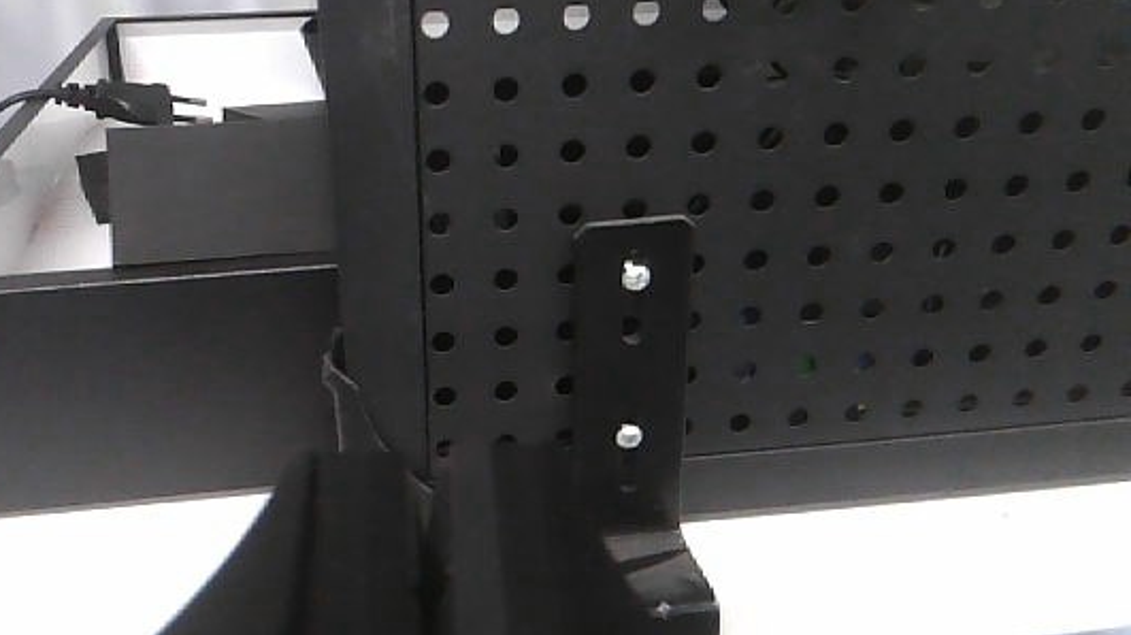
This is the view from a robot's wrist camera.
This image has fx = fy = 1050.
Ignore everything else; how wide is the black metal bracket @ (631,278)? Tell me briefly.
Best guess: 2.8 cm.
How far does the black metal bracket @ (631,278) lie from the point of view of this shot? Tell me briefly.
Estimated at 25.7 cm.
